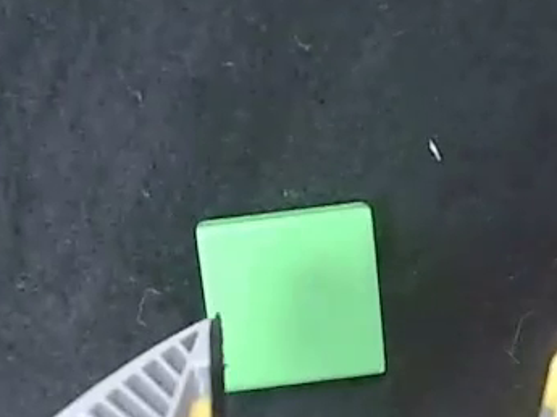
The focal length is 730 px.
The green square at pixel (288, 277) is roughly 3.4 cm across.
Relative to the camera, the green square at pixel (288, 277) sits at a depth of 14.6 cm.
